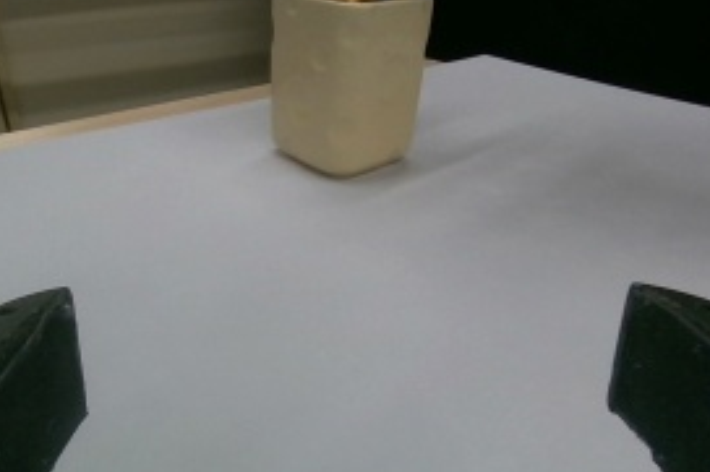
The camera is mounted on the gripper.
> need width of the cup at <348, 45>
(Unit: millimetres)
I'd say 96 millimetres.
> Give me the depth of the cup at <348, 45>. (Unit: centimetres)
That's 32.6 centimetres.
